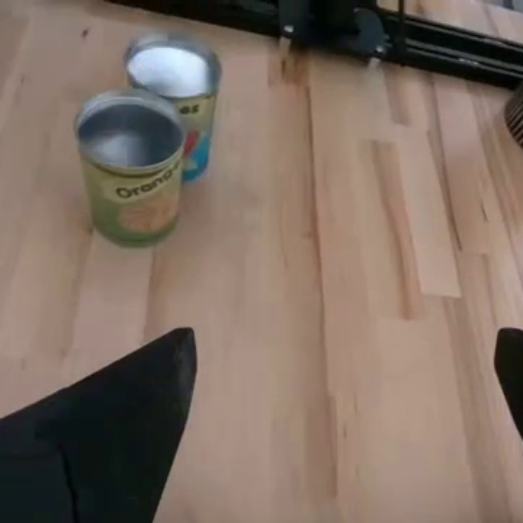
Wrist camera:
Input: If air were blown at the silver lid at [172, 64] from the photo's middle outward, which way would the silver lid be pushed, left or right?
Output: Left
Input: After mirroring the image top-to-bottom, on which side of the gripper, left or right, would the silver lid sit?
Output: Left
